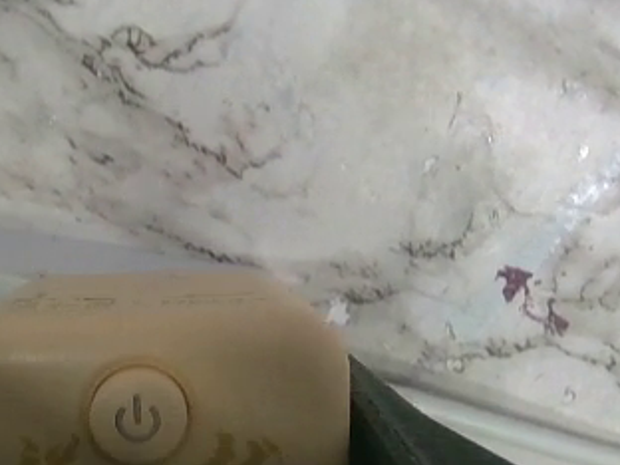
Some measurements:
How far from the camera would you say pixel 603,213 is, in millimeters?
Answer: Somewhere near 208 millimeters.
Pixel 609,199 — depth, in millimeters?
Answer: 207 millimeters.
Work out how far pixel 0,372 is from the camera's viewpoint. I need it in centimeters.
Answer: I'd estimate 9.7 centimeters.
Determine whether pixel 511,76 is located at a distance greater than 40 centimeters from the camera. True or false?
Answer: false
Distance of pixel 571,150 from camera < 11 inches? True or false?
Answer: true
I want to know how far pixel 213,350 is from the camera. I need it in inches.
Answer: The depth is 4.1 inches.
